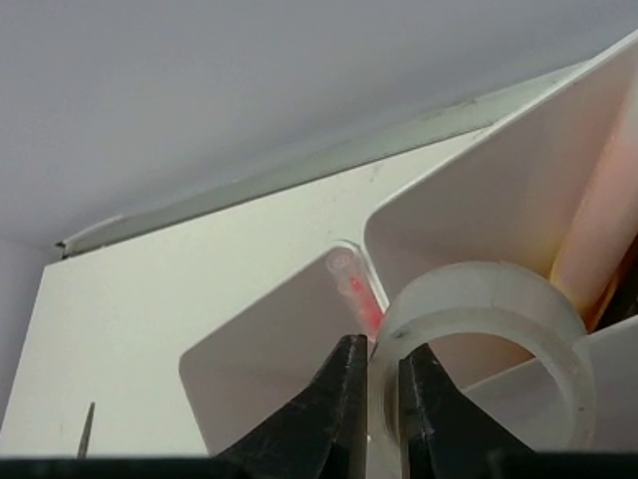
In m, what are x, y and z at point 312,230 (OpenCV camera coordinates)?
(-0.004, -0.006, 0.430)

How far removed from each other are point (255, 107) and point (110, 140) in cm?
15.2

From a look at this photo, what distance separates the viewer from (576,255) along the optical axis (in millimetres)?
161

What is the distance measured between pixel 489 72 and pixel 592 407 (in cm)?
25.4

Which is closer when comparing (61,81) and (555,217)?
(555,217)

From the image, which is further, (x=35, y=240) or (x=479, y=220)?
(x=35, y=240)

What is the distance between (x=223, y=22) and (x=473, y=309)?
0.876ft

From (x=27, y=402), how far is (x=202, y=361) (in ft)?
2.028

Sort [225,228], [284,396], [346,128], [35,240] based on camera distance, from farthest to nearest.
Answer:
[35,240] > [225,228] > [346,128] > [284,396]

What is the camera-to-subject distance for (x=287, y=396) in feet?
0.816

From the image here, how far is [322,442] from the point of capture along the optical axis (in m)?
0.085

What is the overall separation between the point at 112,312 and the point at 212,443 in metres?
0.453

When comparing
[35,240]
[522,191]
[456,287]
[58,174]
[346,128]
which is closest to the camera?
[456,287]

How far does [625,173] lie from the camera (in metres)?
0.129

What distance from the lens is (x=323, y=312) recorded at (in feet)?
0.672

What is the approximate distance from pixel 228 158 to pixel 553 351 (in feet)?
1.403

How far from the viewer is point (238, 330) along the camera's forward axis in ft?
0.716

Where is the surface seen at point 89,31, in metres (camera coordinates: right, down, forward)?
(-0.129, -0.117, 0.381)

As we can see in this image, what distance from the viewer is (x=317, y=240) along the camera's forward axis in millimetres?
424

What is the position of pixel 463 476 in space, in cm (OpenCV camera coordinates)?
(1.6, 2.6, 6.8)

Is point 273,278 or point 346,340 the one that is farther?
point 273,278

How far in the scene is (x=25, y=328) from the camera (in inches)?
34.13

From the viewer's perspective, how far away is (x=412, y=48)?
347 millimetres
